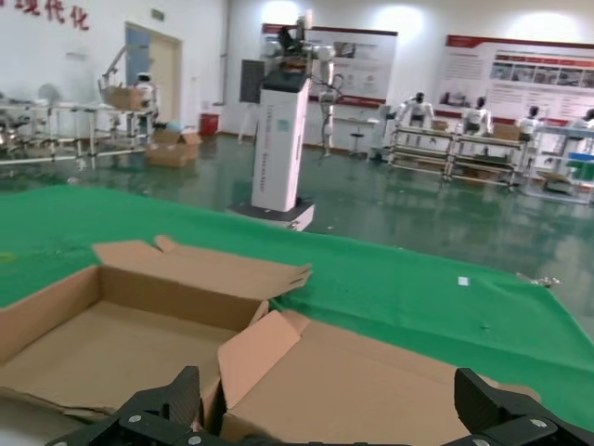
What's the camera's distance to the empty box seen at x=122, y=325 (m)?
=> Its depth is about 0.45 m.
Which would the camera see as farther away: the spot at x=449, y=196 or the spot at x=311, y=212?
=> The spot at x=449, y=196 is farther.
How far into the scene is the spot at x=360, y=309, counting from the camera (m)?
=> The camera is 0.55 m from the spot at x=360, y=309.
